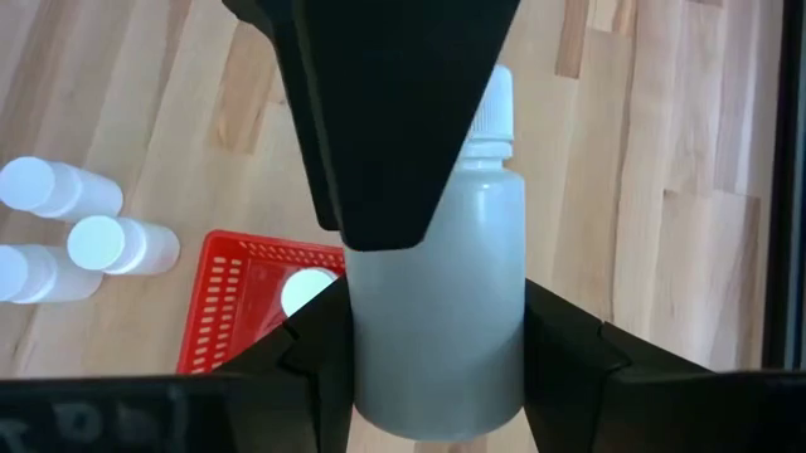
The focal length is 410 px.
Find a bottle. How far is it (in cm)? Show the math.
Location: (437, 291)
Opposite edges: (345, 253), (524, 253)
Span in the image = 524 - 345 = 179 px
Real span: about 3.6 cm
Depth = focal length * real span / span in the image = 410 * 3.6 / 179 = 8.2 cm
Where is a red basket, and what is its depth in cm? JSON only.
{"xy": [247, 263], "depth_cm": 32.1}
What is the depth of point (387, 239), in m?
0.071
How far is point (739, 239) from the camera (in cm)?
35.3
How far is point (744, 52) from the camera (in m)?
0.378
